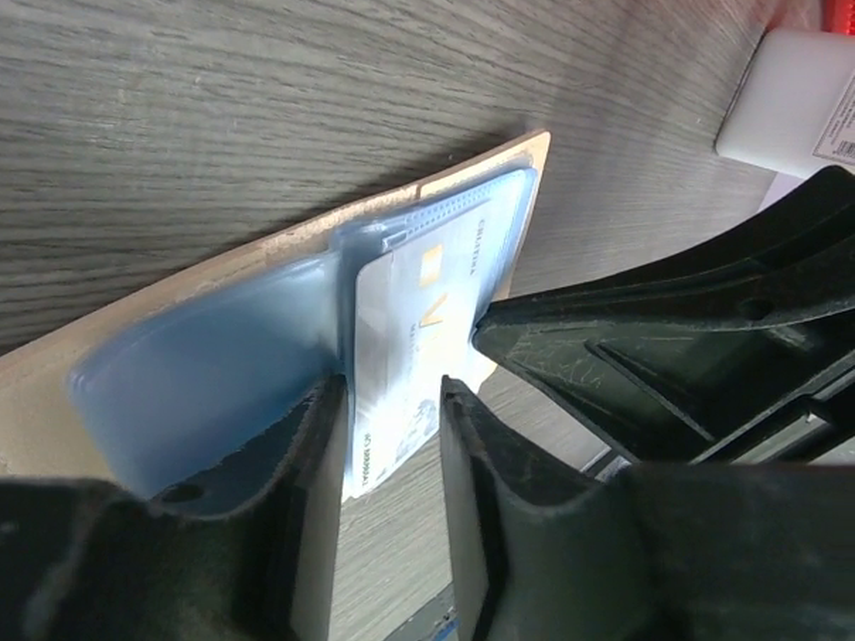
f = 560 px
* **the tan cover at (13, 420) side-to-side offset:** 0.060 metres to the left
